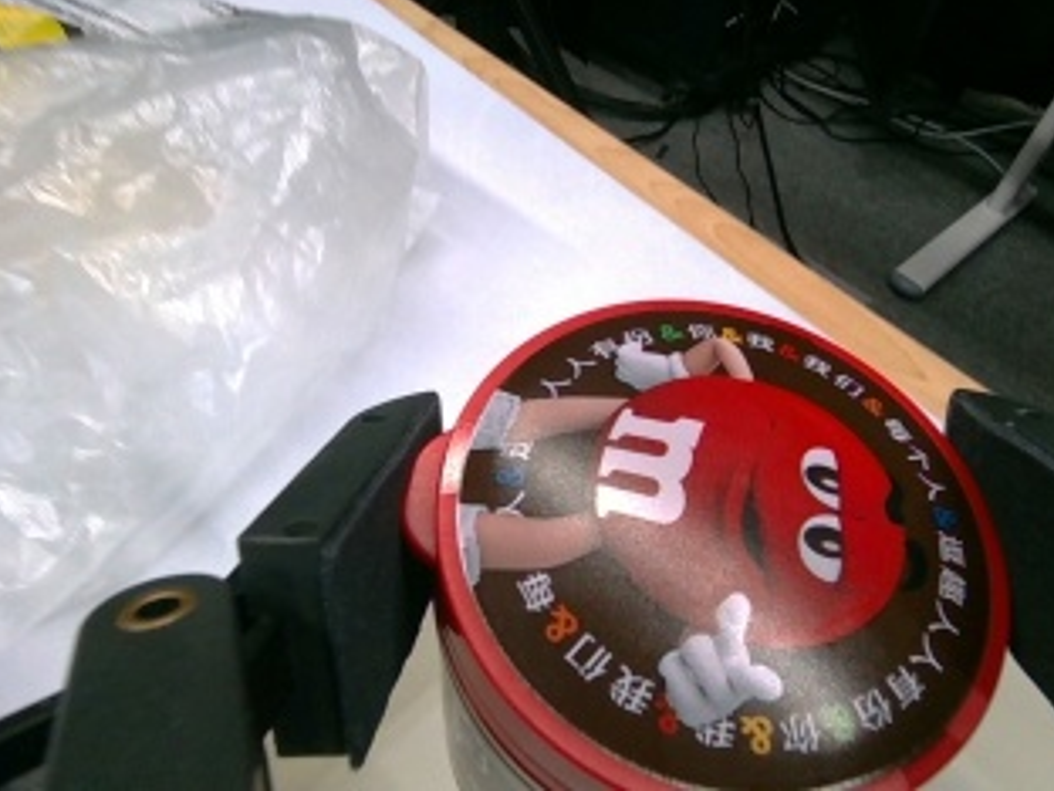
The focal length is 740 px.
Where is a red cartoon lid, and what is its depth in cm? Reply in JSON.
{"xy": [724, 572], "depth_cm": 6.6}
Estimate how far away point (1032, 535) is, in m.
0.072
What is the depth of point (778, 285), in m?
0.380
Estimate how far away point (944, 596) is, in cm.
6.9
